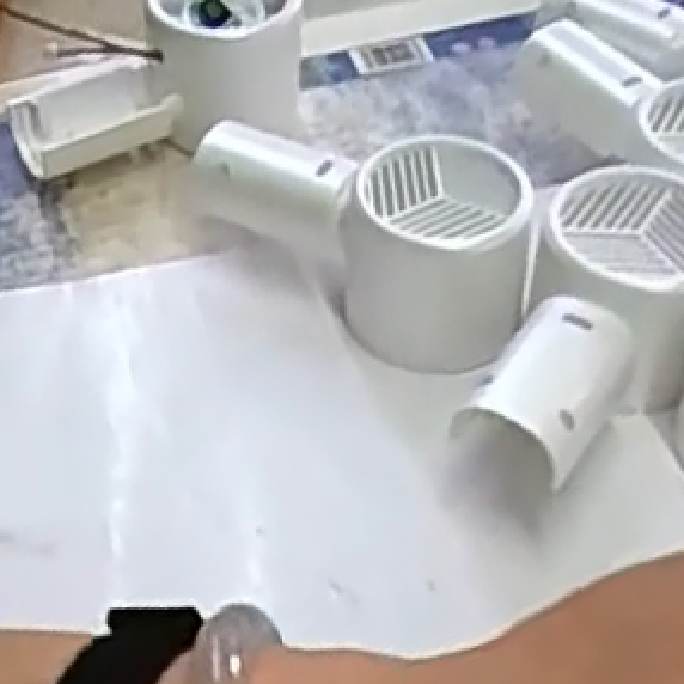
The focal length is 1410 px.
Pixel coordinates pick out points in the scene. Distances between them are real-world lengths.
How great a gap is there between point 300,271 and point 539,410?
0.119 meters

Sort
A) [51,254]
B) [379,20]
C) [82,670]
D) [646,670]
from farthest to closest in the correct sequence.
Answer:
[379,20] → [51,254] → [82,670] → [646,670]

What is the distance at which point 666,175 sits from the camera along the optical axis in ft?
1.499

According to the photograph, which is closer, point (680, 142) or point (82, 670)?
point (82, 670)

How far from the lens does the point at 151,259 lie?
497mm

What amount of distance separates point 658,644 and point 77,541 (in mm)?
201

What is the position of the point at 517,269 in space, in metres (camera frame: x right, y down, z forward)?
(0.054, -0.023, 0.445)

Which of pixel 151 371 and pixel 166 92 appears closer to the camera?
pixel 151 371

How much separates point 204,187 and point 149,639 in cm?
21.9

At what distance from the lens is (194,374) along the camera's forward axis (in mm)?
465

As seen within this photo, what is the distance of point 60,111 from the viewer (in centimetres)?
52.4

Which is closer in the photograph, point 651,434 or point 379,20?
point 651,434

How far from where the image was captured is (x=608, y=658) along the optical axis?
0.264 meters

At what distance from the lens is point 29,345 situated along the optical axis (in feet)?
1.517

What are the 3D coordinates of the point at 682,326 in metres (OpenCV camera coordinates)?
(0.100, -0.005, 0.427)

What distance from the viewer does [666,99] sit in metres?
0.486

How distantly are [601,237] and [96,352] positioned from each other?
16.5 centimetres

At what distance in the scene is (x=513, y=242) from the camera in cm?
44.1

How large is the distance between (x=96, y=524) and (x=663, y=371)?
176mm

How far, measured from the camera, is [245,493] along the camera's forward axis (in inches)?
16.93

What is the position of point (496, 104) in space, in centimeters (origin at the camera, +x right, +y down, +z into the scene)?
(6.2, -9.6, 57.0)

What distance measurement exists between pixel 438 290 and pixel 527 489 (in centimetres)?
6.9

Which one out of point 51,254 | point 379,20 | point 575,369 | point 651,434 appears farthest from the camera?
point 379,20
